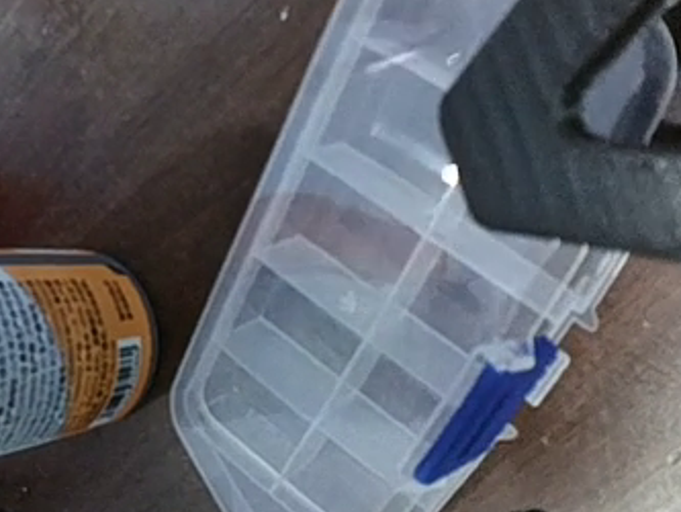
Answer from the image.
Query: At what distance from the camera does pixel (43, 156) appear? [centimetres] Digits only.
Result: 20.6
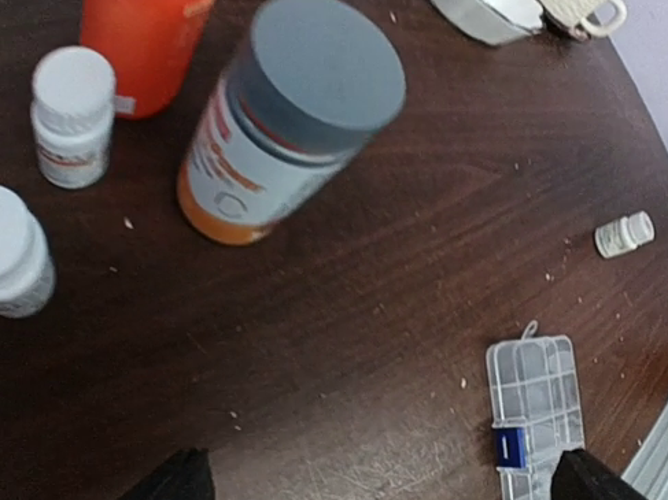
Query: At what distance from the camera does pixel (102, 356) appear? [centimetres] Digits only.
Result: 16.8
